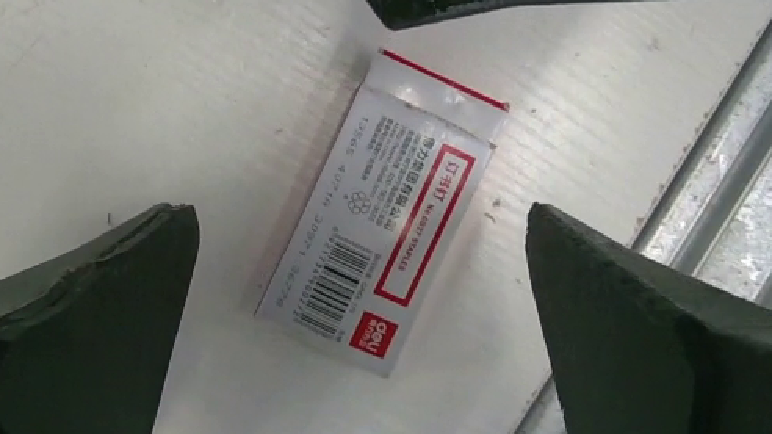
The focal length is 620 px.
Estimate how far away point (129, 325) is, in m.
0.112
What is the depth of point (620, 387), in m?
0.094
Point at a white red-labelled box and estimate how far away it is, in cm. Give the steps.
Location: (412, 149)
Endpoints: (322, 346), (444, 79)
Size in the image = √((444 − 322)² + (346 − 79)²) = 294 px
Real size ≈ 7.9 cm
Distance = focal length × real size ÷ size in the image = 620 × 7.9 ÷ 294 = 16.7 cm
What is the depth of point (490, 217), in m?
0.176
